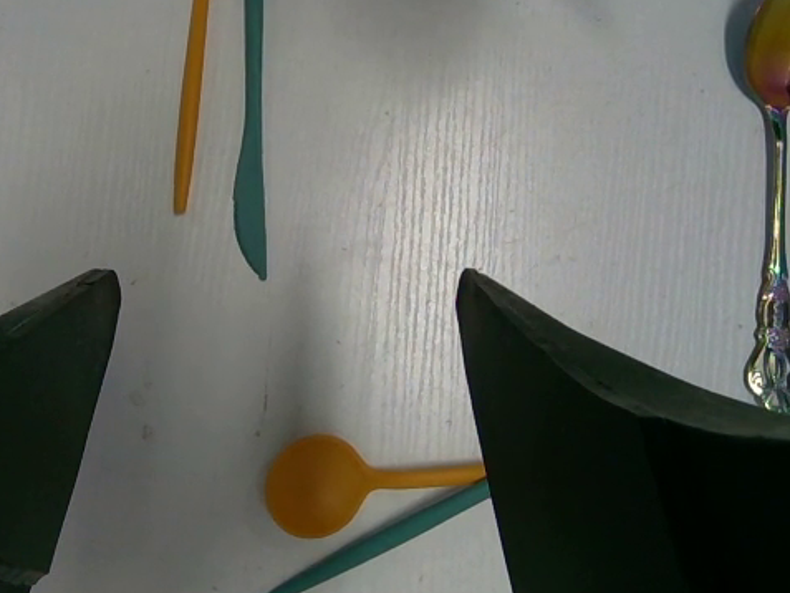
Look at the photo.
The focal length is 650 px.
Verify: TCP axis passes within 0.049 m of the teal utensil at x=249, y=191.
no
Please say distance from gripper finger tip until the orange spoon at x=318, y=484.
15.3 cm
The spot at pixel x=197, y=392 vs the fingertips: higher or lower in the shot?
lower
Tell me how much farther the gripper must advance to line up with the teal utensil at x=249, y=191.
11.1 cm
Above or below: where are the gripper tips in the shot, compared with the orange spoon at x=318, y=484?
above
